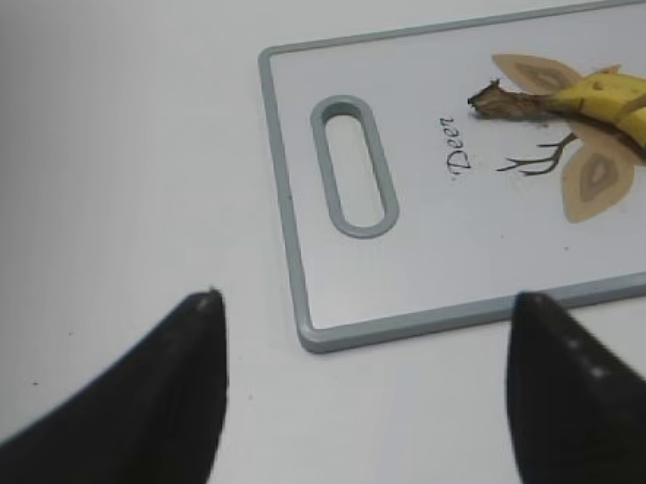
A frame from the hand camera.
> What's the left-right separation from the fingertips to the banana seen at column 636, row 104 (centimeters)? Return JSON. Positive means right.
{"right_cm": 16.3}
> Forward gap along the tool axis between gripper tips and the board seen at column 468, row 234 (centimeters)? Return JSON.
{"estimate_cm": 25.8}
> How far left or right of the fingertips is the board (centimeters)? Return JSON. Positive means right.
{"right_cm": 6.0}
